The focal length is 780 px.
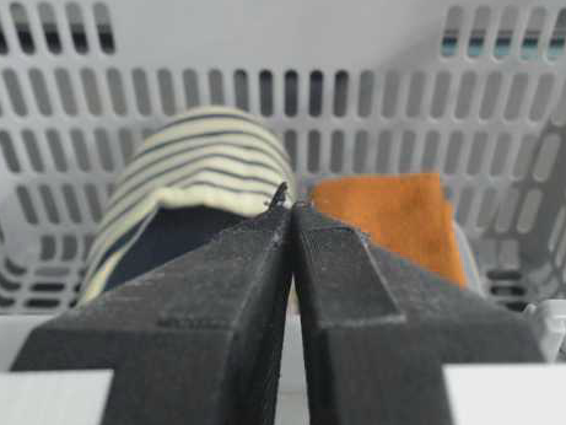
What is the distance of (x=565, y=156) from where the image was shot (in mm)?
508

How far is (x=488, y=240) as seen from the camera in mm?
554

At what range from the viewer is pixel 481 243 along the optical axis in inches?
21.80

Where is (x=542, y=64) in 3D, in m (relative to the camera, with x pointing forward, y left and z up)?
(0.464, -0.156, 0.089)

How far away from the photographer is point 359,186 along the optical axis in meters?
0.451

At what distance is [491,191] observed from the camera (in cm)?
53.3

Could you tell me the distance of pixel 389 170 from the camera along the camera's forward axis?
513 millimetres

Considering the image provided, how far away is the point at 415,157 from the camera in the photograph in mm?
506

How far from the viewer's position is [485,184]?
1.721 feet

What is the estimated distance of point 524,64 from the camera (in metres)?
0.464
